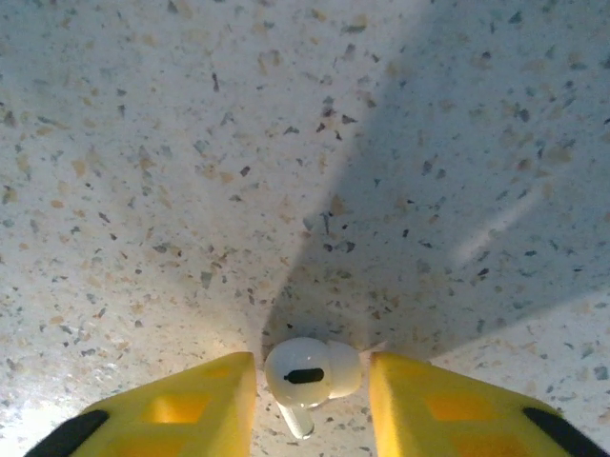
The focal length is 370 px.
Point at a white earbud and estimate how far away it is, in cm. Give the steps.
Pixel: (308, 370)
Edges: (278, 405), (341, 343)
Span in pixels = sqrt((341 - 278)^2 + (405 - 343)^2) = 88 px
Actual span: about 2.0 cm
Depth = focal length * actual span / span in pixels = 370 * 2.0 / 88 = 8.4 cm
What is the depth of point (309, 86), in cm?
6.9
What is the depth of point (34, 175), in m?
0.078
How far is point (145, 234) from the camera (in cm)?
8.2
